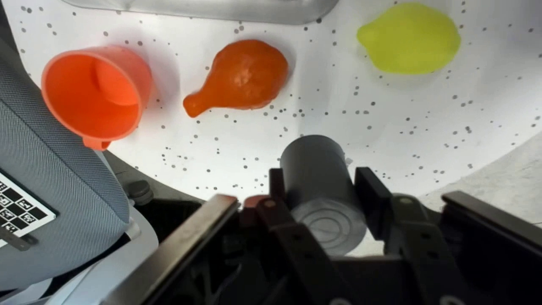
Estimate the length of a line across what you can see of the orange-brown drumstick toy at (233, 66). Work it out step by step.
True size ≈ 4.0 cm
Endpoints: (230, 43), (239, 108)
Apparent size = √((239 - 230)² + (108 - 43)²) = 66 px
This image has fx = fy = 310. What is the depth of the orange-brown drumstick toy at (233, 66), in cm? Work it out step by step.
Depth = focal length · true size / apparent size = 310 · 4.0 / 66 = 18.8 cm
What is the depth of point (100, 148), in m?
0.215
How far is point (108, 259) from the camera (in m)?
0.398
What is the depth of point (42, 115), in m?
0.369
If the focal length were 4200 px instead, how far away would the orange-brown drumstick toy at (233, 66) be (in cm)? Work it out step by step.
Depth = focal length · true size / apparent size = 4200 · 4.0 / 66 = 254.5 cm
